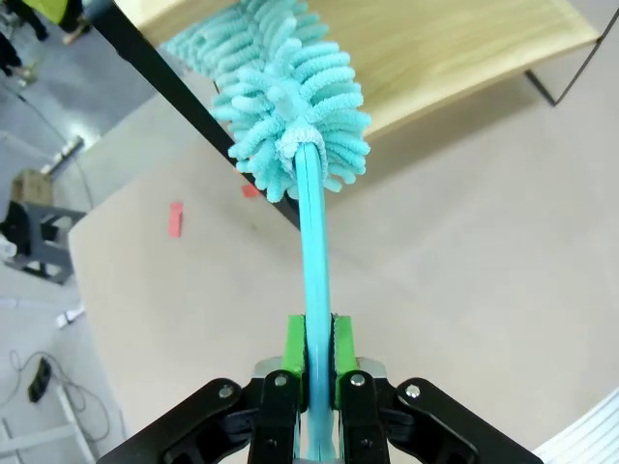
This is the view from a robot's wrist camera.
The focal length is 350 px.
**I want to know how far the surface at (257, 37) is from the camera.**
roughly 13.4 centimetres

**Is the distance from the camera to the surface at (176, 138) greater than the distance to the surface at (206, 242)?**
yes

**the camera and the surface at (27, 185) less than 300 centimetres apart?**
yes

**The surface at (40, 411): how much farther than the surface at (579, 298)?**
roughly 107.6 centimetres

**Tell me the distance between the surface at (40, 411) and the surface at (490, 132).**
roughly 241.3 centimetres

